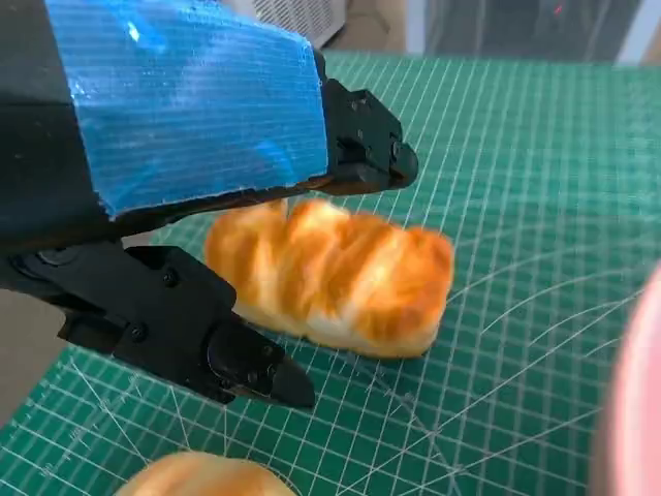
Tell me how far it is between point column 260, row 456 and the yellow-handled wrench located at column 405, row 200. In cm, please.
I can't answer that: there isn't a yellow-handled wrench in the photo.
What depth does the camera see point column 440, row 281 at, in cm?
15.6 cm
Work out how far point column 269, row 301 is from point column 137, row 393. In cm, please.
7.9 cm
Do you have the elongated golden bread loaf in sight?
Yes
